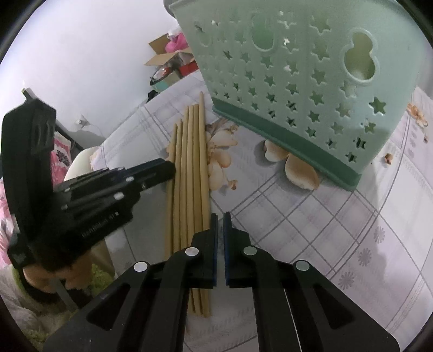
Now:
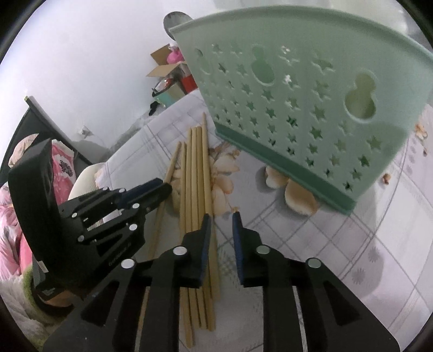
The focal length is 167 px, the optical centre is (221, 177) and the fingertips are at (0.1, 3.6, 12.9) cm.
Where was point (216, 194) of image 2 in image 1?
[212, 167]
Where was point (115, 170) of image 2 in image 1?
[110, 150]
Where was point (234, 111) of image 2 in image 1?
[233, 83]
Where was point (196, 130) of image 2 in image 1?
[193, 107]
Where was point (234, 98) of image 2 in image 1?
[233, 69]
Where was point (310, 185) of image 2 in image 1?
[311, 159]
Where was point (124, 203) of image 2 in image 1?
[119, 180]
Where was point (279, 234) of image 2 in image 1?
[279, 209]
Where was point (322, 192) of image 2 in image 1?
[324, 166]
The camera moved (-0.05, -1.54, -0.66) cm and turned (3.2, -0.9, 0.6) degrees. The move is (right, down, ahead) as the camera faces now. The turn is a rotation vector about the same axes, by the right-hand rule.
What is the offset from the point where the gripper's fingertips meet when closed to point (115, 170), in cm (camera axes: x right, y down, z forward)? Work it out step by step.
Match in image 1: (110, 150)
Lens distortion: too large to triangulate
Estimated depth ≈ 21.8 cm
Right of the camera ≈ -16.3 cm
Down from the camera ≈ -1.1 cm
Offset = (right, down, depth) − fingertips = (-16.3, -1.1, 21.8) − (0.1, 3.6, 12.9) = (-16.4, -4.7, 8.9) cm
Between the fingers? no
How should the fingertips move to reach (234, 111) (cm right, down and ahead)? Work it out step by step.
Match in image 1: (233, 83)
Lens distortion: too large to triangulate
Estimated depth ≈ 12.7 cm
Right of the camera ≈ 1.1 cm
Down from the camera ≈ -5.3 cm
Offset = (right, down, depth) − fingertips = (1.1, -5.3, 12.7) − (0.1, 3.6, 12.9) = (1.0, -8.9, -0.2) cm
Between the fingers? no
